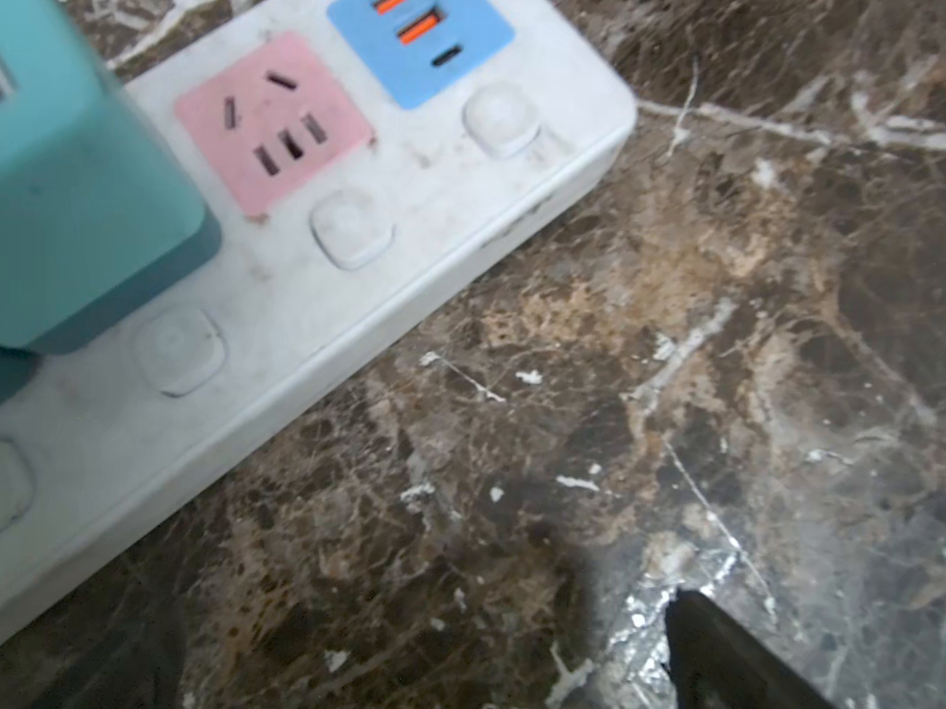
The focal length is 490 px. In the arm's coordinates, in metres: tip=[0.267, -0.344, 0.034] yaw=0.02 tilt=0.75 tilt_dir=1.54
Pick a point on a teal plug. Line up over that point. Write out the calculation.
Teal plug: pixel (18, 218)
Going straight down, the gripper lands at: (420, 597)
Offset right in the picture: about -0.057 m
Offset up in the picture: about 0.056 m
Picture right, in the arm's axes = (cos(yaw), sin(yaw)) = (cos(0.02), sin(0.02)) = (1.000, 0.020)
Picture up, in the arm's axes = (-sin(yaw), cos(yaw)) = (-0.020, 1.000)
Move = offset right * picture right + offset up * picture up = -0.057 * (1.000, 0.020) + 0.056 * (-0.020, 1.000) = (-0.058, 0.055) m
New position = tip + move = (0.267, -0.344) + (-0.058, 0.055) = (0.209, -0.289) m
Distance to move = sqrt((-0.058)^2 + 0.055^2) = 0.080 m
Lined up before moving (within 0.02 m)? 0.080 >= 0.02, so no
